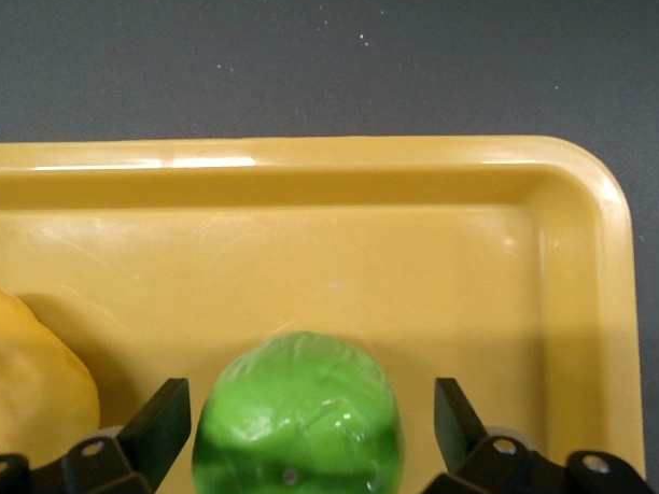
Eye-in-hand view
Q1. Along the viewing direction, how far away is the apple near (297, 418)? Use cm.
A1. Approximately 12.7 cm

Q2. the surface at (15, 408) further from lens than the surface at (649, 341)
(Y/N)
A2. N

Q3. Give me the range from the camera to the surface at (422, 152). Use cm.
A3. Approximately 16.4 cm

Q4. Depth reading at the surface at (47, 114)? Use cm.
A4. Approximately 19.3 cm

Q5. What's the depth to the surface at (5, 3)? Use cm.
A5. Approximately 19.7 cm

